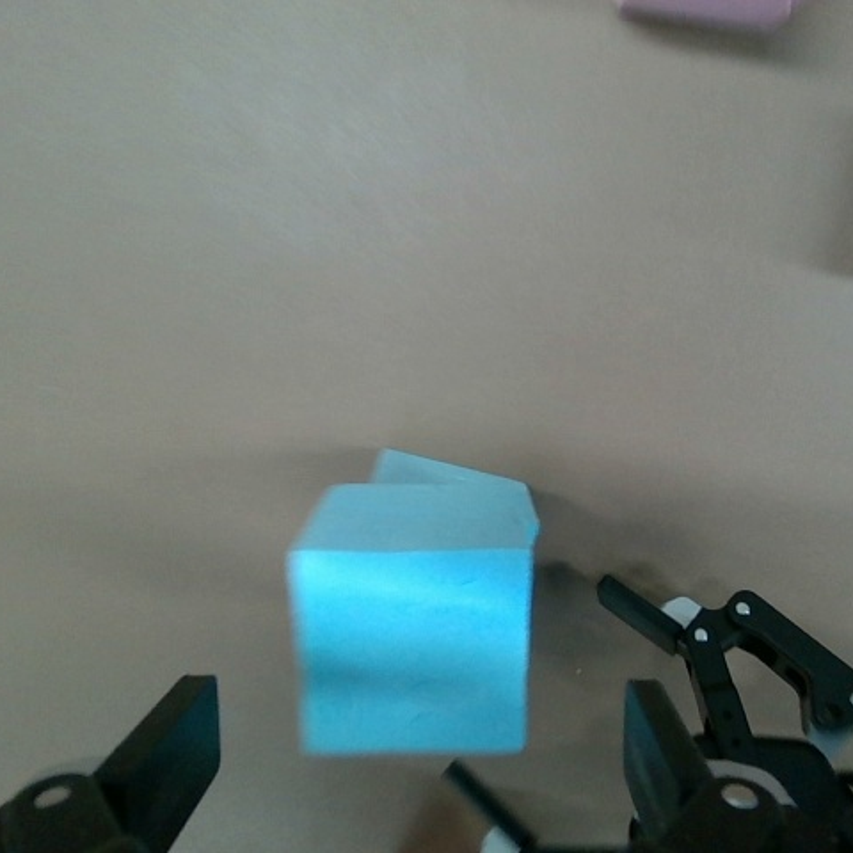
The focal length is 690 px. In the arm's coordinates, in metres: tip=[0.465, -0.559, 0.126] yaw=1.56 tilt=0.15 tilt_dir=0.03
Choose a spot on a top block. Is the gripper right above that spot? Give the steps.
Top block: at (413, 640)
Going straight down, the gripper lands at: (426, 669)
Offset right in the picture ≈ -0.003 m
Offset up in the picture ≈ 0.008 m
Picture right, in the arm's axes = (cos(yaw), sin(yaw)) = (cos(1.56), sin(1.56)) = (0.011, 1.000)
Picture up, in the arm's axes = (-sin(yaw), cos(yaw)) = (-1.000, 0.011)
Move = offset right × picture right + offset up × picture up = -0.003 × (0.011, 1.000) + 0.008 × (-1.000, 0.011) = (-0.008, -0.003) m
Target = tip + move = (0.465, -0.559) + (-0.008, -0.003) = (0.457, -0.562) m
Distance to move = √((-0.008)² + (-0.003)²) = 0.009 m
Lined up (within 0.02 m)? 0.009 < 0.02, so yes
